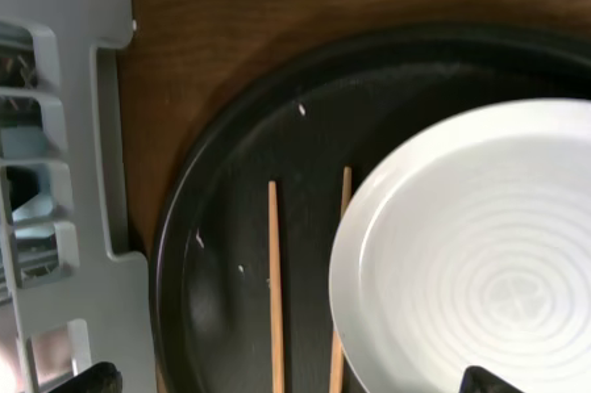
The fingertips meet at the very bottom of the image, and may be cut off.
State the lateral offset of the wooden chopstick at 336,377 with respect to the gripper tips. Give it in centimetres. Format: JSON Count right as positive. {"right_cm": 3.0}
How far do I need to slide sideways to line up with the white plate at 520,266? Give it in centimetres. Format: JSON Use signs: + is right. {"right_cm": 11.3}
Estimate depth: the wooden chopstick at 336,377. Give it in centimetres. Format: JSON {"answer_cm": 27.1}
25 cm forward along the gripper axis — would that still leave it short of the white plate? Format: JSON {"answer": false}
